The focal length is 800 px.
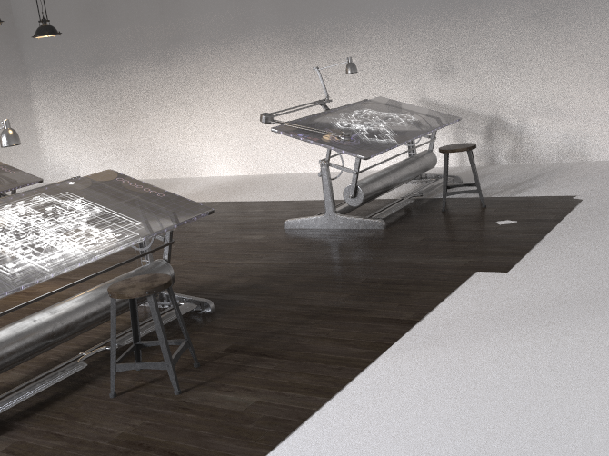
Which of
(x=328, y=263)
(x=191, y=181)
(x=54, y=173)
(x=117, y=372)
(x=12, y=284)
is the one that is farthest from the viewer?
(x=54, y=173)

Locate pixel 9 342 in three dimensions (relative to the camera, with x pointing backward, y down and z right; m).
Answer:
(-4.02, 0.57, -1.48)

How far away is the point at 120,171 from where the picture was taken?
11.7 meters

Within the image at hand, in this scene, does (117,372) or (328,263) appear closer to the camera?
(117,372)

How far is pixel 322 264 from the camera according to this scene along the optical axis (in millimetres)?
5766

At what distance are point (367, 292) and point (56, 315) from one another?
6.10 feet

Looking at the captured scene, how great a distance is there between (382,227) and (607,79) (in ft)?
9.93

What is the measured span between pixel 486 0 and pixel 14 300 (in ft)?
17.9

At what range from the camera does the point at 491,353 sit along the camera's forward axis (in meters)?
3.87

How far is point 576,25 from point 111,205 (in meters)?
5.21

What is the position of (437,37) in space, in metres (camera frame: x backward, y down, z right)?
(-8.63, -2.05, 1.43)

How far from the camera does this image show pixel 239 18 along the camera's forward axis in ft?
32.4

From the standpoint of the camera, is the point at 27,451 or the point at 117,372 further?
the point at 117,372

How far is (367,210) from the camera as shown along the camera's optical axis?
7331mm

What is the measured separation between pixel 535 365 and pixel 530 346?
0.73 ft

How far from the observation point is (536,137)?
27.5 ft

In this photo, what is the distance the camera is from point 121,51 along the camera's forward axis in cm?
1105

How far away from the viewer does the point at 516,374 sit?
11.9 feet

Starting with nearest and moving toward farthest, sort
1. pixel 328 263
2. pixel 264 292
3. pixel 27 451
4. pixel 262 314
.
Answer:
pixel 27 451 < pixel 262 314 < pixel 264 292 < pixel 328 263

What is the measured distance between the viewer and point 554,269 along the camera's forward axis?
497 centimetres

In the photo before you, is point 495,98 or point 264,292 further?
point 495,98

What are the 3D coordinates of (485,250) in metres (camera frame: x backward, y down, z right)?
(-5.56, 0.15, 1.24)

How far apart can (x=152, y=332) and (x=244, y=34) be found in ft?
19.4
